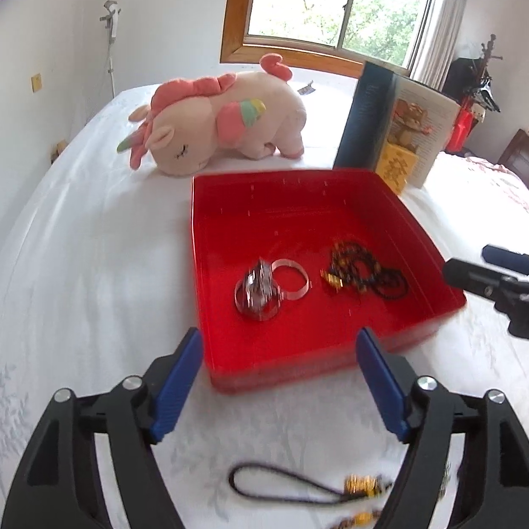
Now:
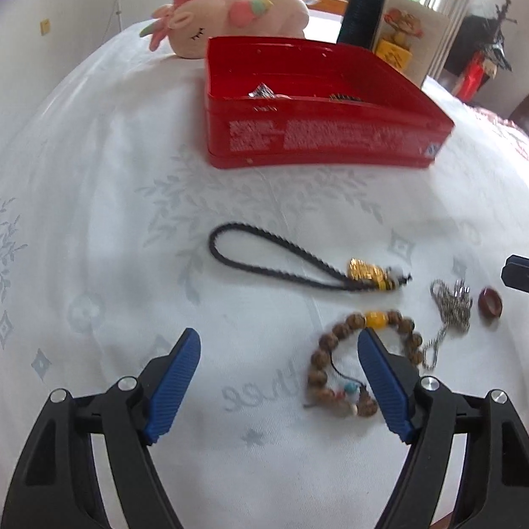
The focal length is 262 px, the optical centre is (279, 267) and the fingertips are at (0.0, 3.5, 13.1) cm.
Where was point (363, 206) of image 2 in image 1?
[362, 421]
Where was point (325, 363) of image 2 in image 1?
out of view
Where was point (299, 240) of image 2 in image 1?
[305, 469]
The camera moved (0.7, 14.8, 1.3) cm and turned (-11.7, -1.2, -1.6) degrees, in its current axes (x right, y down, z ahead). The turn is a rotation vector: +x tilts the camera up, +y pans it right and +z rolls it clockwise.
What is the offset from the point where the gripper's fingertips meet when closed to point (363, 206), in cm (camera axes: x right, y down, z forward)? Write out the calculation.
Same point in image 1: (362, 421)
Lens distortion: too large to triangulate
Depth by eye ≈ 21.0 cm
Right of the camera ≈ 7.1 cm
Down from the camera ≈ -5.2 cm
Offset = (right, down, depth) − fingertips = (7.1, -5.2, 21.0) − (0.0, 3.5, 13.1) = (7.1, -8.7, 7.9) cm
Would the fingertips close on that exact spot? no
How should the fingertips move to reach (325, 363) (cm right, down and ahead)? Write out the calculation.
Same point in image 1: out of view, so can't triangulate
Depth by eye ≈ 14.1 cm
Right of the camera ≈ 2.6 cm
Down from the camera ≈ 5.5 cm
Offset = (right, down, depth) − fingertips = (2.6, 5.5, 14.1) − (0.0, 3.5, 13.1) = (2.6, 2.0, 1.0) cm
Would the fingertips close on that exact spot? no
